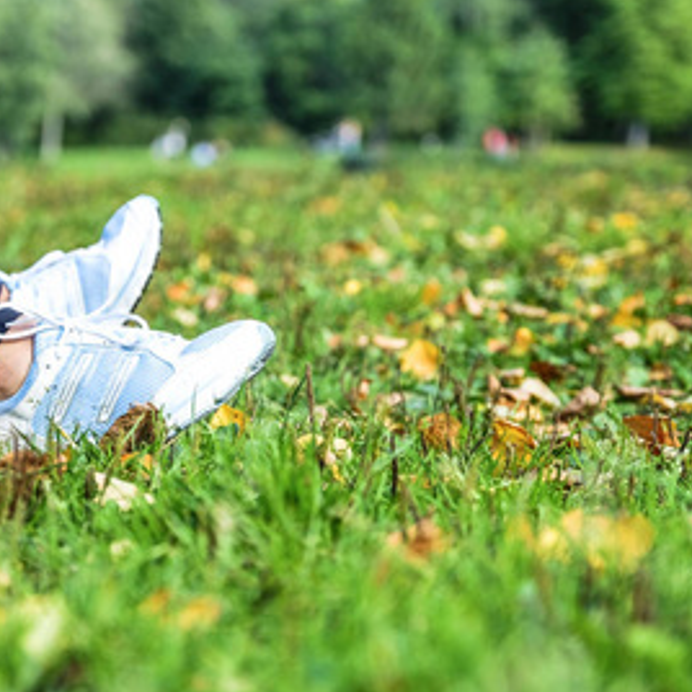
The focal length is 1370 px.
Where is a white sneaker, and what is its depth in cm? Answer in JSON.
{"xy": [120, 378], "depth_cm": 108.6}
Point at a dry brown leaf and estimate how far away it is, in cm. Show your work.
Location: (590, 538)
Endpoints: (509, 535), (654, 540)
Size in pixels = √((654 - 509)² + (540 - 535)²) = 145 px
True size ≈ 9.1 cm
Depth = focal length × true size / size in pixels = 1370 × 9.1 / 145 = 86.0 cm
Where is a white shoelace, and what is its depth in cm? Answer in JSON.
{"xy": [86, 324], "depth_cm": 110.5}
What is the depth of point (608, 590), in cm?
81.8
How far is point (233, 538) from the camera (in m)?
0.900
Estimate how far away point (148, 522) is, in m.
0.934
